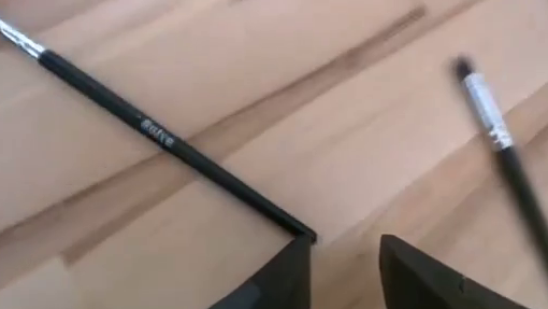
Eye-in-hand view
The off-center distance of the brush handle at pixel x=168, y=146 from the gripper centerline is 2.3 inches to the left.
To face the brush handle at pixel x=168, y=146 head-on, the arm should shift in its camera frame up.
The along-axis distance from the fingertips to the brush handle at pixel x=168, y=146 works out to 0.6 inches.
